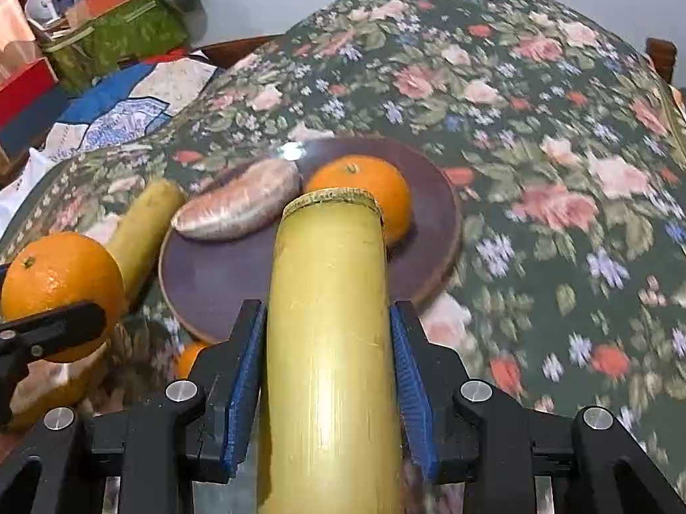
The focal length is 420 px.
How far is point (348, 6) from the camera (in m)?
0.572
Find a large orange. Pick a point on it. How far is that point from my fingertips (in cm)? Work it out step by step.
Where the fingertips would meet: at (326, 327), depth ≈ 12.9 cm
Large orange: at (374, 176), depth ≈ 23.1 cm
Ahead = object depth - fingertip depth = 23.1 - 12.9 = 10.2 cm
Right of the fingertips ≈ 2.8 cm
Down from the fingertips ≈ -5.8 cm
Total distance = √(ahead² + right² + down²) = √(10.2² + 2.8² + (-5.8)²) = 12.1 cm
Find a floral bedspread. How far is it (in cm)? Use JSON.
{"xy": [601, 281], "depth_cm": 20.1}
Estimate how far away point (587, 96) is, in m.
0.344
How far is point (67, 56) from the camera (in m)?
1.374
